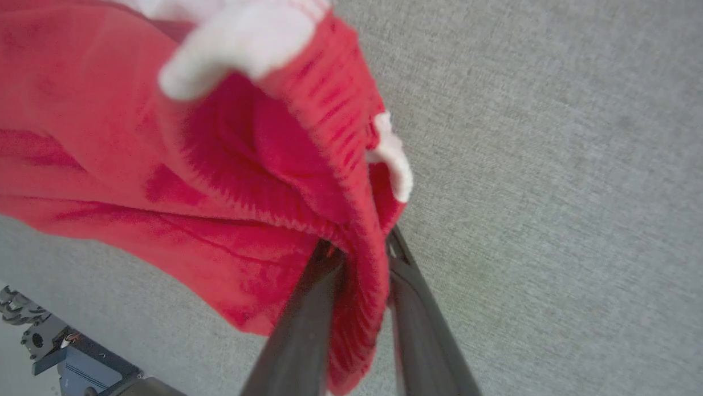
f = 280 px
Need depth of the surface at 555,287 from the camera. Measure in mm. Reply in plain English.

Close to 113 millimeters.

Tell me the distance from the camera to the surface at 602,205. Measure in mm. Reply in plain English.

I'd estimate 107 millimeters.

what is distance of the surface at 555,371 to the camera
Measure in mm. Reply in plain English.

I'd say 118 millimeters.

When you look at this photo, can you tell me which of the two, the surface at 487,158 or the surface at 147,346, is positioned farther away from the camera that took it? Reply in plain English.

Farther: the surface at 147,346

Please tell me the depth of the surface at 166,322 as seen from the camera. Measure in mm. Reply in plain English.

I'd estimate 148 millimeters.

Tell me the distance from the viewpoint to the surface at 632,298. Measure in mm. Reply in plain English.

It's 110 millimeters away.

